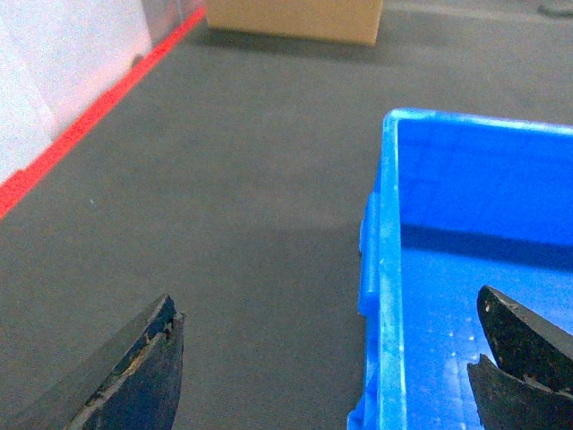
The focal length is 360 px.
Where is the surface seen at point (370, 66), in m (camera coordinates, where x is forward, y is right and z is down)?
(0.822, 0.171, -0.356)

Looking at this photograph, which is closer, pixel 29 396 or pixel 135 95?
pixel 29 396

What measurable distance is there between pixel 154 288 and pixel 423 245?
0.325 meters

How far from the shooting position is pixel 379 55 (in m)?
0.865

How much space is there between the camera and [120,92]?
2.417ft

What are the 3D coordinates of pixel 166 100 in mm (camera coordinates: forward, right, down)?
(709, -255, -240)

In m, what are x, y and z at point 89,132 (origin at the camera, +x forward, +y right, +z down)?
(0.639, -0.368, -0.160)

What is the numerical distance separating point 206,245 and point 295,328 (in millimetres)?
162

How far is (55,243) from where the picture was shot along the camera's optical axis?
0.463 meters

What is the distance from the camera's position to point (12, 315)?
392mm

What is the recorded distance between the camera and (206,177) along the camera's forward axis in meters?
0.554

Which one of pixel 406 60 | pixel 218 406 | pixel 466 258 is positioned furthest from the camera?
pixel 406 60

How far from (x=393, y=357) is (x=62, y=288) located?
395 millimetres

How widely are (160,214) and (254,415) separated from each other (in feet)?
0.973

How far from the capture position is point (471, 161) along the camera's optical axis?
0.376 m

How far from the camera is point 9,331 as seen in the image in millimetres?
380

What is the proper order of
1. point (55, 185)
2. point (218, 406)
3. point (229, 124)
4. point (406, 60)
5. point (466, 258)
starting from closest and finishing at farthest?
1. point (218, 406)
2. point (466, 258)
3. point (55, 185)
4. point (229, 124)
5. point (406, 60)

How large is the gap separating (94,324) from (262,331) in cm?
18.2

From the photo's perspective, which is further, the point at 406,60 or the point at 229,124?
the point at 406,60

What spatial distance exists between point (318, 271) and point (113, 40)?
68.1cm

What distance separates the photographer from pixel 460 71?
0.821 m

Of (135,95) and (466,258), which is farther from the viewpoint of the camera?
(135,95)

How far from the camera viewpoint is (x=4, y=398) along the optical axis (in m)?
0.335
